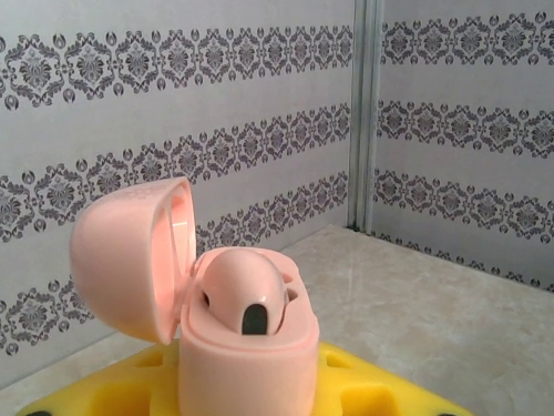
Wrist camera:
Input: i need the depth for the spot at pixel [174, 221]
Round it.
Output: Approximately 0.08 m.
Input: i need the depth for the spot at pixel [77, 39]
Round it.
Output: Approximately 0.45 m.
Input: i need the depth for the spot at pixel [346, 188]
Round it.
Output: Approximately 0.90 m.
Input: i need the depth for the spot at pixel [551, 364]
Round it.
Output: Approximately 0.51 m.
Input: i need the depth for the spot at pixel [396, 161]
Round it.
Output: Approximately 0.85 m.
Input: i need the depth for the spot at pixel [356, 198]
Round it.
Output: Approximately 0.91 m.
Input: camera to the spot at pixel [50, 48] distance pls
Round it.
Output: Approximately 0.43 m.
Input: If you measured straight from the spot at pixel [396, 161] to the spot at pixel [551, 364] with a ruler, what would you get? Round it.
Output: Approximately 0.43 m.
